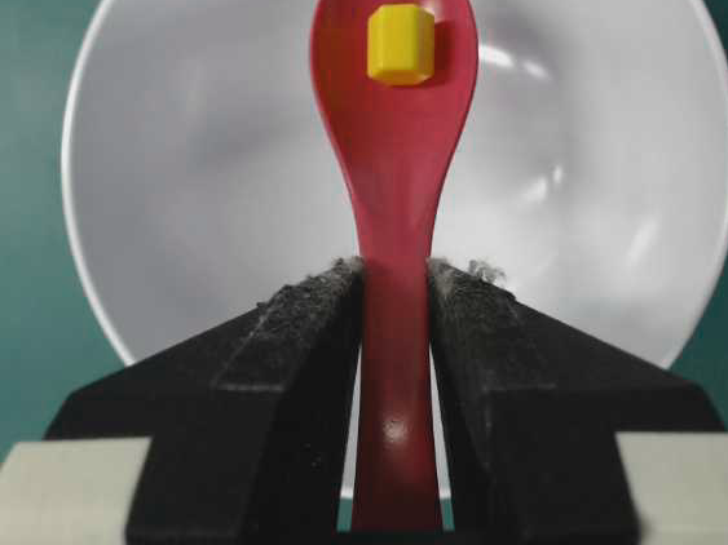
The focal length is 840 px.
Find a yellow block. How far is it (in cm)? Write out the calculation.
Location: (401, 29)
Edges: (400, 4), (400, 84)
Apparent span = 84 - 4 = 80 px
True span ≈ 1.6 cm
Distance = focal length * true span / apparent span = 840 * 1.6 / 80 = 16.8 cm
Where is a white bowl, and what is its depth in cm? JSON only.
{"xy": [592, 182], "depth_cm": 22.7}
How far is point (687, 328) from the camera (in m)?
0.179
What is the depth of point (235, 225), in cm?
23.9
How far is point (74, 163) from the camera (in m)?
0.199
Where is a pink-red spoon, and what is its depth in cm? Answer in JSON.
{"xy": [395, 134], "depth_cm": 17.2}
